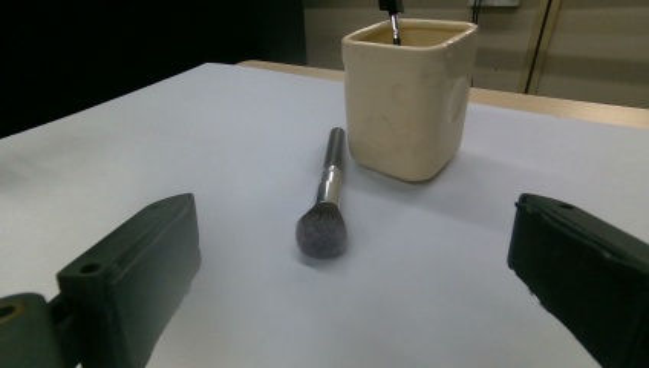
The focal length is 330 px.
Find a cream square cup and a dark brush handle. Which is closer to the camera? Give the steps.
Cream square cup: pixel (407, 95), depth ≈ 22.5 cm
Dark brush handle: pixel (392, 16), depth ≈ 28.0 cm
Compare the depths: 22.5 < 28.0
Answer: cream square cup
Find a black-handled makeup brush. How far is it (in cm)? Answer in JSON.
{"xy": [326, 203], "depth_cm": 23.3}
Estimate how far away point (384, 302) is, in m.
0.188
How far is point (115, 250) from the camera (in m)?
0.063
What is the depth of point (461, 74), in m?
0.238
